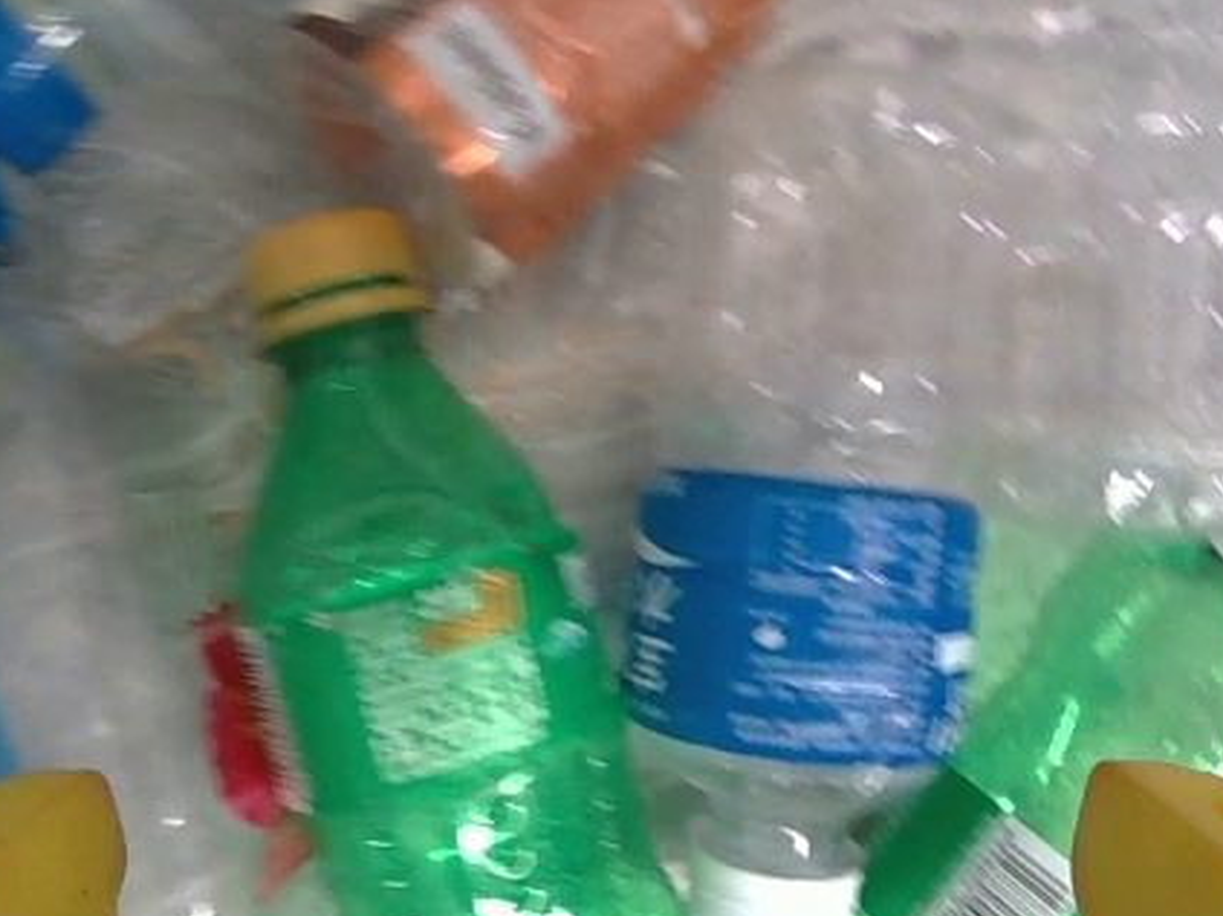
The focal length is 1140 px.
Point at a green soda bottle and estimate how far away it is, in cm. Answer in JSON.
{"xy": [443, 720], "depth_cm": 17.2}
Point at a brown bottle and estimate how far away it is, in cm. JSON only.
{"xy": [510, 50], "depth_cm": 18.0}
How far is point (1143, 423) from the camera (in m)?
0.266
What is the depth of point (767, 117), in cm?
25.5
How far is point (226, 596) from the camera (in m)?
0.226
